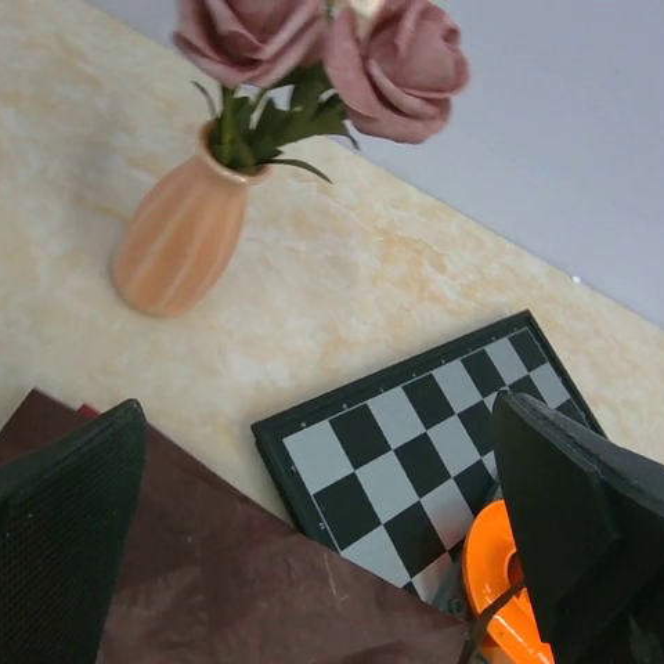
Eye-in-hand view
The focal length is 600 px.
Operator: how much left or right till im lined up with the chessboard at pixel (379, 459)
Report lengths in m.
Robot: 0.03 m right
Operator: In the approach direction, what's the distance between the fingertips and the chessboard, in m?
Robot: ~0.10 m
